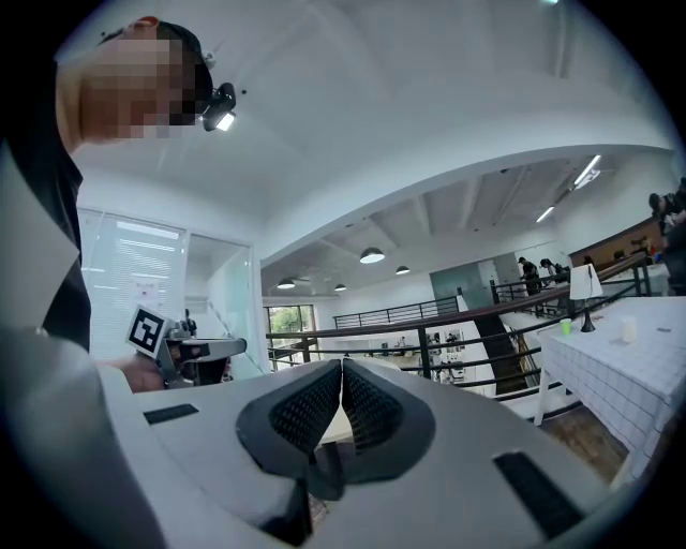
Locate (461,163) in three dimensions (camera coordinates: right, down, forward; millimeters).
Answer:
(1023, -983, 1024)

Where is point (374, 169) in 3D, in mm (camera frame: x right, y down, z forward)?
(341, -1140, 1497)

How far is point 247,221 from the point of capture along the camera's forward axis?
2.284 m

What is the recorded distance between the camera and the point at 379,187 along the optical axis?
1439 millimetres

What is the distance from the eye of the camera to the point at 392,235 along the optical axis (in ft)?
19.074

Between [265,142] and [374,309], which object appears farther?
[374,309]

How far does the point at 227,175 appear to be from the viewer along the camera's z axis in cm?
207.6

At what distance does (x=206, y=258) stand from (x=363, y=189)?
2430mm

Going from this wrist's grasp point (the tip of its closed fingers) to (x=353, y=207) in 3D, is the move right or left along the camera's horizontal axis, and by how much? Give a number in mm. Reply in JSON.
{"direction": "right", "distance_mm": 120}

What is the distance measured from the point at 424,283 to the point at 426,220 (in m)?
2.914

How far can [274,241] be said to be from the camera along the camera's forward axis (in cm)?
229.1

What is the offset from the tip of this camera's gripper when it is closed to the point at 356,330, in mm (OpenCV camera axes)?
(146, 467, 1429)

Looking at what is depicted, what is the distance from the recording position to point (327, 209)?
1.781m

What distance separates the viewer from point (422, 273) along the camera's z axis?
671.8 cm

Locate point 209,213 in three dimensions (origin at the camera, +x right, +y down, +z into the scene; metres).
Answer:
(-1.844, -0.892, 1.783)

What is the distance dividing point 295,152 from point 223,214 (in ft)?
4.659

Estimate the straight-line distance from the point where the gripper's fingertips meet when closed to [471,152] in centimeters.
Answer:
183.3

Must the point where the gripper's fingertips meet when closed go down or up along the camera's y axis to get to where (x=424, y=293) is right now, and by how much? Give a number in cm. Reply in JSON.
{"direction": "down", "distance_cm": 62.2}

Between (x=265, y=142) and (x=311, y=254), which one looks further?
(x=311, y=254)

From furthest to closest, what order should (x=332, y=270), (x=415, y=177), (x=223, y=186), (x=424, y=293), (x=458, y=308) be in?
(x=332, y=270), (x=424, y=293), (x=458, y=308), (x=223, y=186), (x=415, y=177)

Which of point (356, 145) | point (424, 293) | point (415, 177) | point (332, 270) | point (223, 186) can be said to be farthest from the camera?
point (332, 270)

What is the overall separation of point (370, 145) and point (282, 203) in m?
1.543

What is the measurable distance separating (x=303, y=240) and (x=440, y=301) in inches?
256.89

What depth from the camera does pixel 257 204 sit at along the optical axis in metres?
2.496

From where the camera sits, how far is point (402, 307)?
708.3 centimetres

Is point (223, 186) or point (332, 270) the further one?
point (332, 270)

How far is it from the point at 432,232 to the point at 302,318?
6.990m
